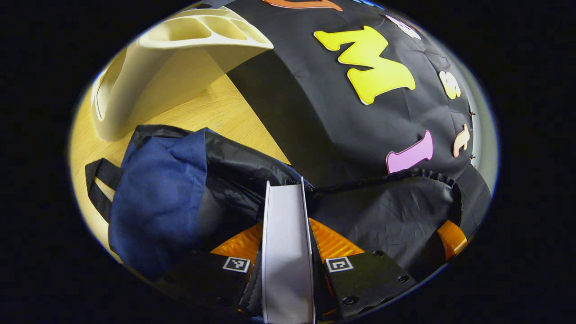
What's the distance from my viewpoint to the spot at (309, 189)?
224 mm.
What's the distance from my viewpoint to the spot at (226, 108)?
306 mm.
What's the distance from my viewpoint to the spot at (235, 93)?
368 mm.
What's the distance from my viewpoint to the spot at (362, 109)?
393 mm.
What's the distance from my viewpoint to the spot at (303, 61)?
322 mm.
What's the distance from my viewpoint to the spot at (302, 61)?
322 mm.
